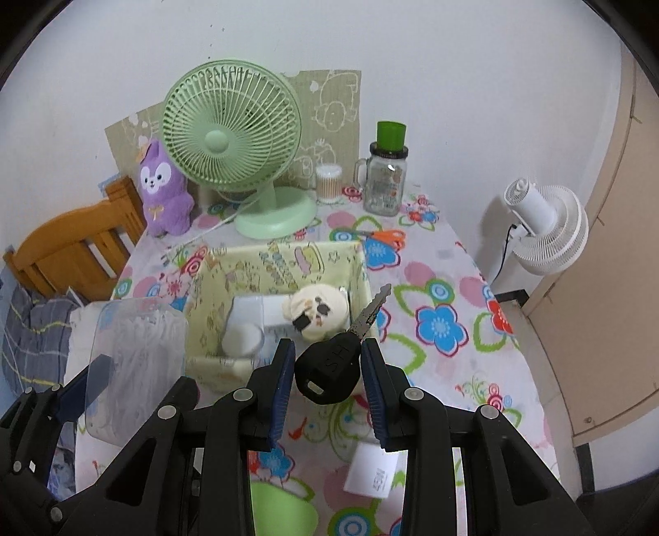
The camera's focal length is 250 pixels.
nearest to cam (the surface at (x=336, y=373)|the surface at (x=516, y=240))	surface at (x=336, y=373)
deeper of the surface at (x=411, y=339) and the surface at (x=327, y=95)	surface at (x=327, y=95)
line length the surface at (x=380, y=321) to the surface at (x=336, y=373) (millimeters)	240
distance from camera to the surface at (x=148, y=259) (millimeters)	443
